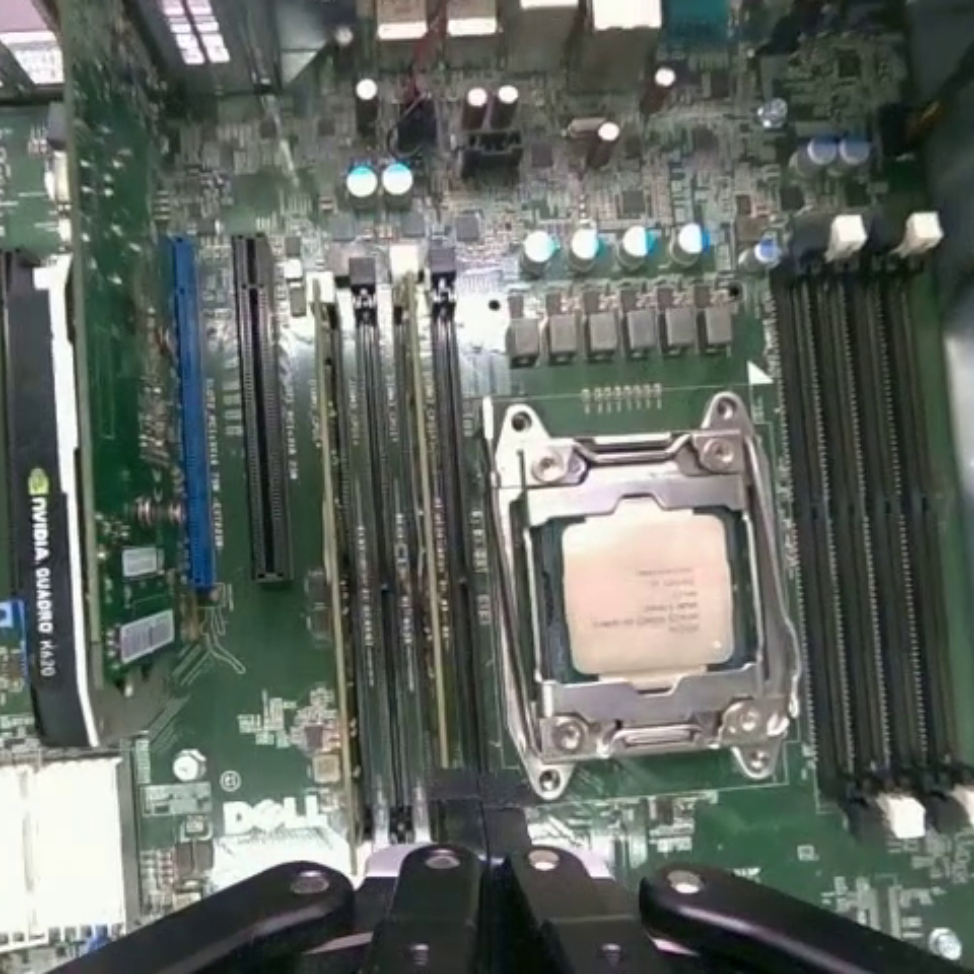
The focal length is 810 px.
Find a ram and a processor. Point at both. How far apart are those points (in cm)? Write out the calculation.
Ram: at (431, 571), depth ≈ 21.0 cm
Processor: at (644, 589), depth ≈ 20.6 cm
Gap across the image ≈ 5.5 cm
Depth gap = 21.0 - 20.6 = 0.4 cm
Total distance = √(gap across the image² + depth gap²) = √(5.5² + 0.4²) = 5.5 cm
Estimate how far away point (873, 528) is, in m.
0.215
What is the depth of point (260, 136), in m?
0.216
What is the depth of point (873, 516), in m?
0.215
